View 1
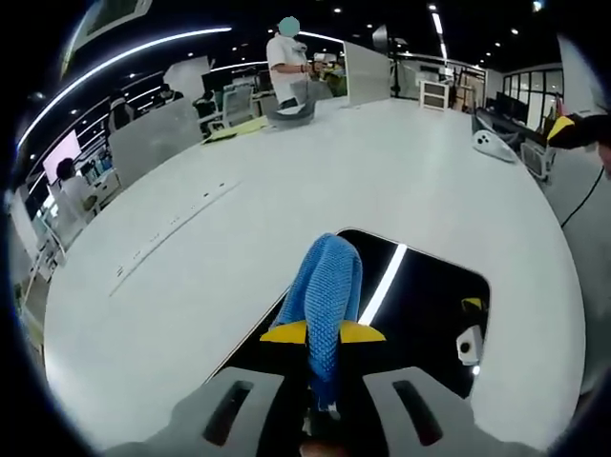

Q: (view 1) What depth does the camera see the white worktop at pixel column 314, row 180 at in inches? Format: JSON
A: {"answer_in": 11.4}
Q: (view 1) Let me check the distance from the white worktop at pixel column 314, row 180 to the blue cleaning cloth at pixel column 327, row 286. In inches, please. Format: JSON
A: {"answer_in": 8.3}
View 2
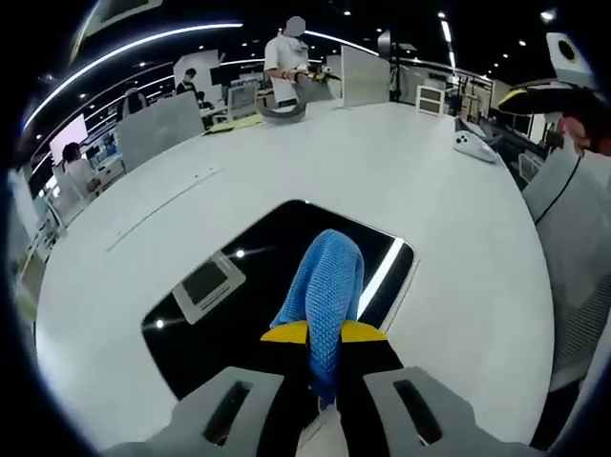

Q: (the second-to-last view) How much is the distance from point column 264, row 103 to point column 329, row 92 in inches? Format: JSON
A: {"answer_in": 122.9}
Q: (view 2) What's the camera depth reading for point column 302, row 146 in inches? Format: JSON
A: {"answer_in": 16.4}
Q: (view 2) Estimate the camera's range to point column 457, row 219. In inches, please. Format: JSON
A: {"answer_in": 8.3}
